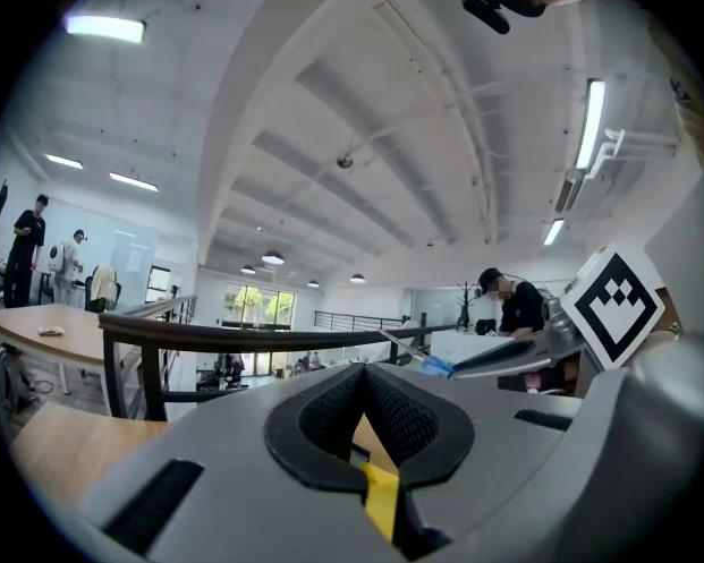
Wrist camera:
Please compare the spot at [363, 154] and the spot at [403, 137] and say which is nearer to the camera.
Answer: The spot at [403, 137]
distance camera the spot at [404, 275]
Answer: 5.59 m
What depth would a depth sensor at the camera report for the spot at [398, 221]?
Answer: 4.52 m
By what amount is the spot at [404, 164] deeper than the spot at [347, 161]?
Answer: 0.76 m
How far does the camera sit from the spot at [296, 284]?
Answer: 6.62 m
need distance the spot at [404, 164] to the spot at [347, 161]
Answer: 1.37 m
